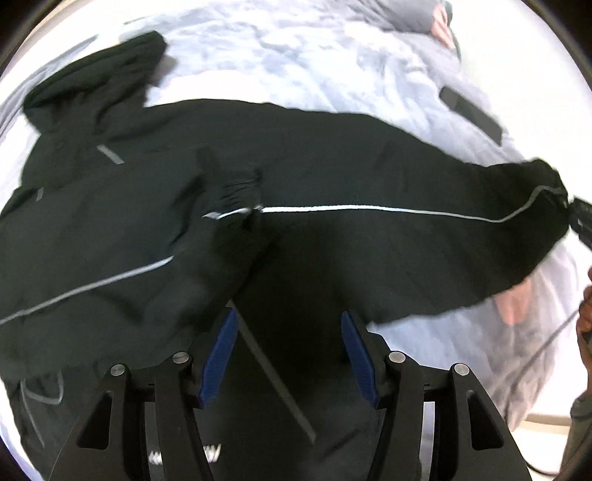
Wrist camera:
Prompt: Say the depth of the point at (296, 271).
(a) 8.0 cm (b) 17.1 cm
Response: b

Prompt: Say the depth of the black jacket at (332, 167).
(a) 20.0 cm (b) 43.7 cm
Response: a

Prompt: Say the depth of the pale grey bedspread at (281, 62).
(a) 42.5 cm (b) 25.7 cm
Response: b

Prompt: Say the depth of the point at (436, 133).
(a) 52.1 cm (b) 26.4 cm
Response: b

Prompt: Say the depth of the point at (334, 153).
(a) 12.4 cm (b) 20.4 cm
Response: b

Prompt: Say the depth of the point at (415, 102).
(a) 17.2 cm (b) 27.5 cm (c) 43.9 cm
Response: b

